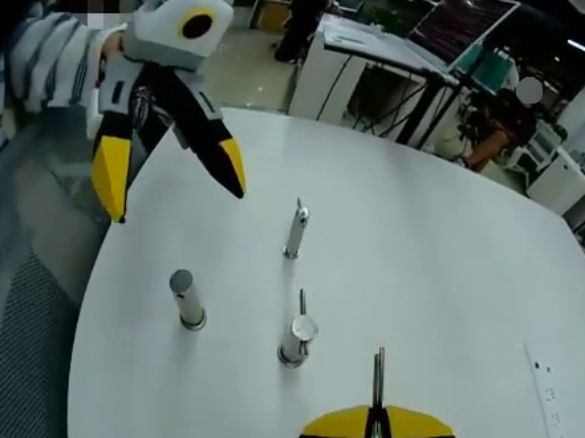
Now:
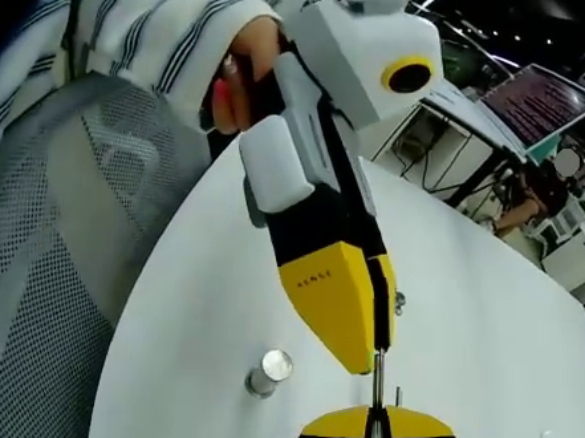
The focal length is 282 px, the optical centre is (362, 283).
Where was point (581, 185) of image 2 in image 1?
[553, 112]
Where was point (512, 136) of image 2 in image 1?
[435, 58]
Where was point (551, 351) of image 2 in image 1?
[527, 261]
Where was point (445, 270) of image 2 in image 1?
[381, 194]
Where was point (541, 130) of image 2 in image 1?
[461, 46]
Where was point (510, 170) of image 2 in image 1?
[472, 107]
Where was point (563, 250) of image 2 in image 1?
[545, 176]
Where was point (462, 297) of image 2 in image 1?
[404, 216]
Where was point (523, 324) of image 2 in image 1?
[486, 237]
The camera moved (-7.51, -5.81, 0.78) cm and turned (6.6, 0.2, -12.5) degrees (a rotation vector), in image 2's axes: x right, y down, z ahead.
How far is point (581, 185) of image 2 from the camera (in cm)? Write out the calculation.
In image 1: (553, 112)
Lens distortion: too large to triangulate
Depth ≈ 415.9 cm
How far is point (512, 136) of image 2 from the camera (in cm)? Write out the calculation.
In image 1: (435, 58)
Lens distortion: too large to triangulate
Depth ≈ 48.1 cm
